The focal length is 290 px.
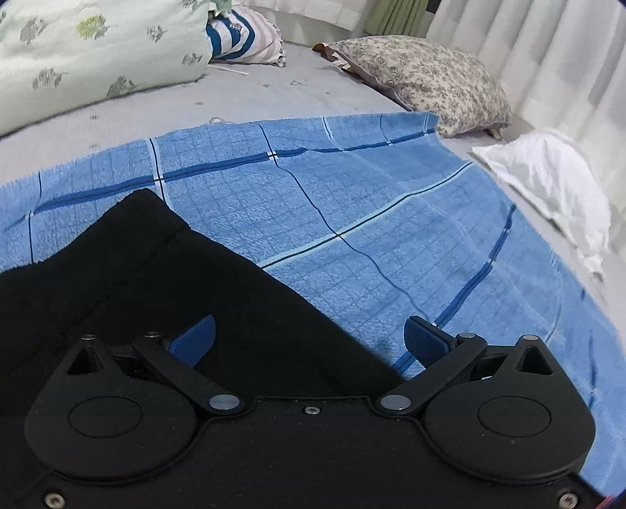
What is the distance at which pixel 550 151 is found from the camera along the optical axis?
0.49 meters

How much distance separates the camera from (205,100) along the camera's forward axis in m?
0.36

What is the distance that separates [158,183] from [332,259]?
14.4 cm

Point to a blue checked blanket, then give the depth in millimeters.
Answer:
(352, 219), 239 millimeters

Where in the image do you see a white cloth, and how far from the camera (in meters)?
[548,188], 0.486 meters

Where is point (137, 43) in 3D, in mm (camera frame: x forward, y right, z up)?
(270, -237, 274)

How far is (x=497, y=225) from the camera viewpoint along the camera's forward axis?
12.15 inches

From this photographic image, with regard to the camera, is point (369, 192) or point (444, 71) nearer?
point (369, 192)

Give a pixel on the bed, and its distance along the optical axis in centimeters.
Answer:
(250, 98), 40.0 centimeters

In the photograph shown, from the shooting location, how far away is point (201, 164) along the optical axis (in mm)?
225

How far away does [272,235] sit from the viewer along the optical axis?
20.2 cm

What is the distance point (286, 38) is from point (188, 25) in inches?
34.62

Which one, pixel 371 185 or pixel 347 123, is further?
pixel 347 123

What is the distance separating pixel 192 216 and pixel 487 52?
1368 mm

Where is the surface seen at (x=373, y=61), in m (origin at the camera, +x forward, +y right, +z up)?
(0.638, 0.158, 0.479)

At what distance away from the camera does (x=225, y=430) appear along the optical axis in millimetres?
49

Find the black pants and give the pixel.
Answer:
(164,298)

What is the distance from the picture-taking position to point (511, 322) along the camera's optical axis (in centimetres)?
20.7

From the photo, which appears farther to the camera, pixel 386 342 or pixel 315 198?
pixel 315 198

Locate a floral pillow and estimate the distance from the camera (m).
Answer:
[427, 78], 0.592 m

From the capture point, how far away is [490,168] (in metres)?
0.56

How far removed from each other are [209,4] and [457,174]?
19.20 inches
